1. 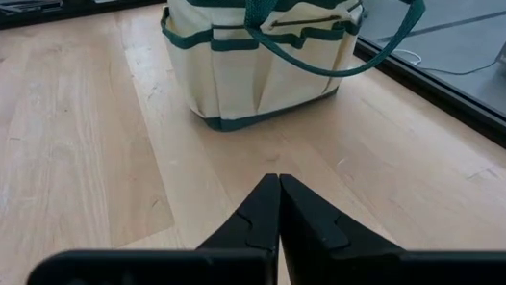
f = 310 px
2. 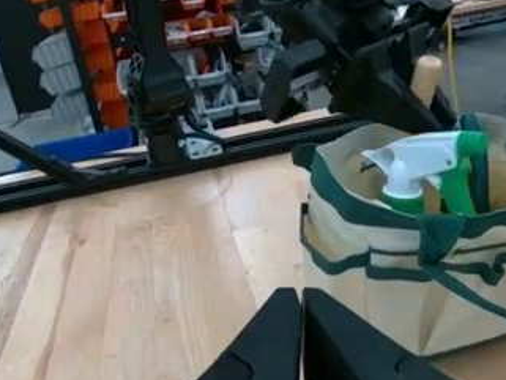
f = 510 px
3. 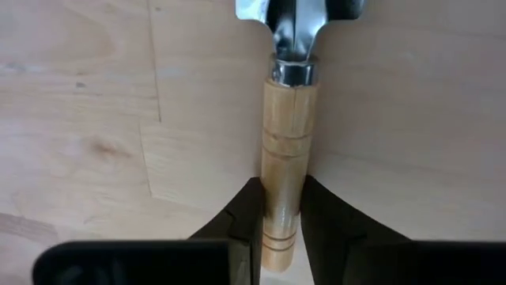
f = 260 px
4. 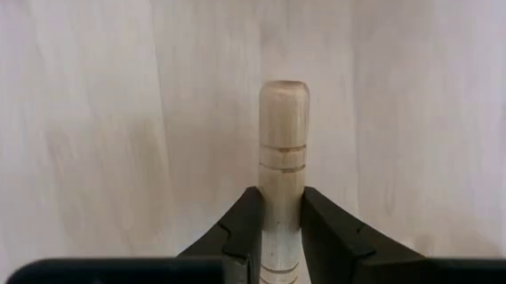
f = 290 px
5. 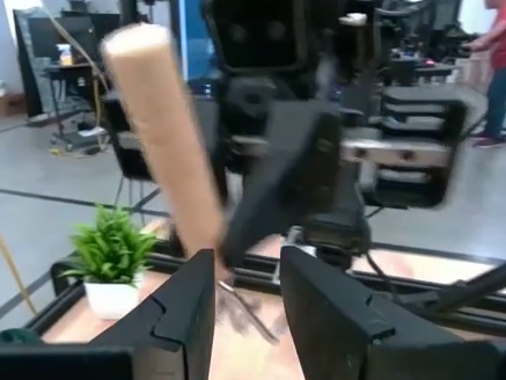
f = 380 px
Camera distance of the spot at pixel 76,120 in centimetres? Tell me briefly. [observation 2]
About 287.3 centimetres from the camera.
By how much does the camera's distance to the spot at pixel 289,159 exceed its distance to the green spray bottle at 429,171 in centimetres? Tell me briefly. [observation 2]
Roughly 43.5 centimetres farther from the camera.
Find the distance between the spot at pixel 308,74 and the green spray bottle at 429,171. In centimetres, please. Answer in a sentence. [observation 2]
I get 10.3 centimetres.
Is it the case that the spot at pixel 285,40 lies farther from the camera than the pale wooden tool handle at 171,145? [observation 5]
yes
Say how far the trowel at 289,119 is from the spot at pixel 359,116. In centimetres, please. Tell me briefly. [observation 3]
Just about 2.8 centimetres.
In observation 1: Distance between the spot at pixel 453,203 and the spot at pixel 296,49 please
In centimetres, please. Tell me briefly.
Estimated: 17.7 centimetres.
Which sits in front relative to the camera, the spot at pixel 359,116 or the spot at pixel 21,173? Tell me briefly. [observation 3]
The spot at pixel 359,116, by the look of it.
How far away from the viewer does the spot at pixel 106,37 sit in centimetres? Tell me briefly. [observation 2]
254.5 centimetres, roughly.
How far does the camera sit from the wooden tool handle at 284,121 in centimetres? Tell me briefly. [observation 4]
8.8 centimetres.
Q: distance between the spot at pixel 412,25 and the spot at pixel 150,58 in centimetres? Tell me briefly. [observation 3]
Best guess: 8.7 centimetres.
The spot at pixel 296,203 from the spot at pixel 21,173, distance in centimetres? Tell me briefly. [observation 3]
Looks like 17.0 centimetres.
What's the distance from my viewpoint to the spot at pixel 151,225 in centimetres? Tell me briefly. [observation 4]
12.4 centimetres, roughly.
